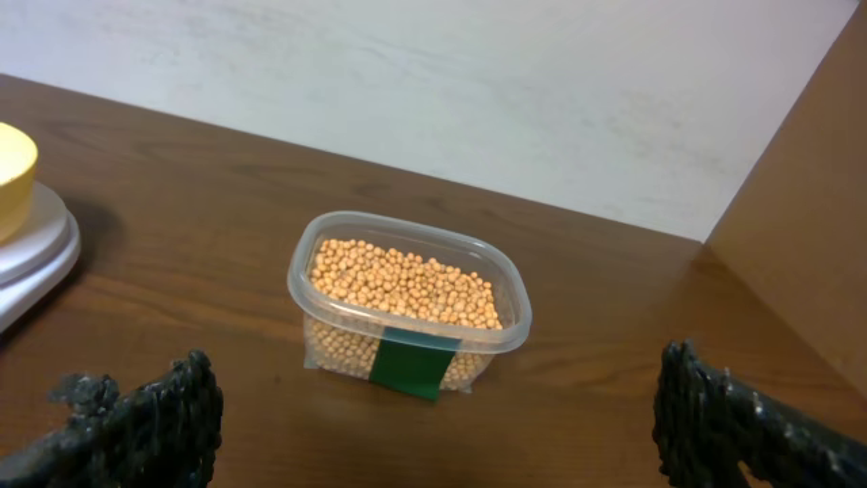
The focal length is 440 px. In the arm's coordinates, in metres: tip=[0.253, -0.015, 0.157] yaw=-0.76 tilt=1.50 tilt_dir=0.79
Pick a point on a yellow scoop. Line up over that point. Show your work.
Yellow scoop: at (19, 153)
Spot straight below the gripper: below the picture
Offset right in the picture ≈ -0.249 m
Offset up in the picture ≈ 0.197 m
Picture right, in the arm's axes = (cos(yaw), sin(yaw)) = (cos(-0.76), sin(-0.76)) = (0.725, -0.689)
Picture up, in the arm's axes = (-sin(yaw), cos(yaw)) = (0.689, 0.725)
Move = offset right · picture right + offset up · picture up = -0.249 · (0.725, -0.689) + 0.197 · (0.689, 0.725) = (-0.045, 0.314) m
Goal = tip + move = (0.253, -0.015) + (-0.045, 0.314) = (0.208, 0.299) m
Distance to move = √((-0.045)² + 0.314²) = 0.317 m
Lined up already (within 0.02 m)? 0.317 ≥ 0.02, so no
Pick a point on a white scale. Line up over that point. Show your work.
White scale: at (41, 250)
Spot straight below the gripper: below the picture
Offset right in the picture ≈ -0.214 m
Offset up in the picture ≈ 0.158 m
Picture right, in the arm's axes = (cos(yaw), sin(yaw)) = (cos(-0.76), sin(-0.76)) = (0.725, -0.689)
Picture up, in the arm's axes = (-sin(yaw), cos(yaw)) = (0.689, 0.725)
Move = offset right · picture right + offset up · picture up = -0.214 · (0.725, -0.689) + 0.158 · (0.689, 0.725) = (-0.046, 0.262) m
Goal = tip + move = (0.253, -0.015) + (-0.046, 0.262) = (0.207, 0.247) m
Distance to move = √((-0.046)² + 0.262²) = 0.266 m
Lined up already (within 0.02 m)? 0.266 ≥ 0.02, so no
